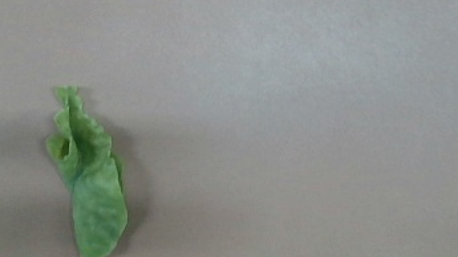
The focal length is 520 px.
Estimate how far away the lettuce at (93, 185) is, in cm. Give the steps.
Physical span ~ 14.7 cm
Edges: (62, 87), (113, 249)
Span in the image = sqrt((113 - 62)**2 + (249 - 87)**2) = 170 px
Depth = focal length * physical span / span in the image = 520 * 14.7 / 170 = 45.0 cm
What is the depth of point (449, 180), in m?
0.46
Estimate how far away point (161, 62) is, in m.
0.45
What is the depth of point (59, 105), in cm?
44.8
